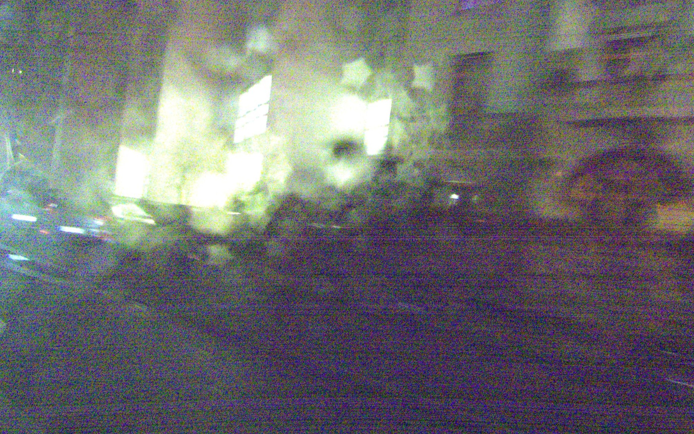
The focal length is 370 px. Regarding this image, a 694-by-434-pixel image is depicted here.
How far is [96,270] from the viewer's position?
7527 mm

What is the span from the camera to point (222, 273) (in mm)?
8569

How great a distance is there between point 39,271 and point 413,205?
7201 mm

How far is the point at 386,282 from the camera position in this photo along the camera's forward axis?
6281mm

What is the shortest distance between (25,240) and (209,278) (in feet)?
20.9

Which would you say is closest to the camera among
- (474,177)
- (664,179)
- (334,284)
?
(334,284)

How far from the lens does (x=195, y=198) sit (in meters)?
22.3

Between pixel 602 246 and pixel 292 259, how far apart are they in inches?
219

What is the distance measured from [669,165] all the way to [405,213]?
7.17 m

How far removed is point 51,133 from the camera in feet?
141

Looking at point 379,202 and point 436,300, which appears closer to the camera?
point 436,300

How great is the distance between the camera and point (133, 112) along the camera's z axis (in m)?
25.2

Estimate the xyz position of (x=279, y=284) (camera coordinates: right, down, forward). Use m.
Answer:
(-1.44, 1.40, 7.85)

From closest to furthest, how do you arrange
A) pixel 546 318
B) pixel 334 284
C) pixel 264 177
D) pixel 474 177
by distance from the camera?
1. pixel 546 318
2. pixel 334 284
3. pixel 474 177
4. pixel 264 177

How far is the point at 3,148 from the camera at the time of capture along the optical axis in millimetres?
40937

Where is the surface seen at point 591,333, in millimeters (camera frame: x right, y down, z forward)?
(3584, 1634, 5294)

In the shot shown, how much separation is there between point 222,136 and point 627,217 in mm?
21117

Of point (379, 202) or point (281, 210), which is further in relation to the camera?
point (281, 210)

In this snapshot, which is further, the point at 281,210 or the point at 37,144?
the point at 37,144

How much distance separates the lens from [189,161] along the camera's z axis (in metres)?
22.1

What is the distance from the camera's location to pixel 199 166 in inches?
880

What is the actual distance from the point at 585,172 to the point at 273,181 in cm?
1245

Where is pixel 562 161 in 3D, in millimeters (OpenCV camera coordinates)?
(5164, -1278, 8810)
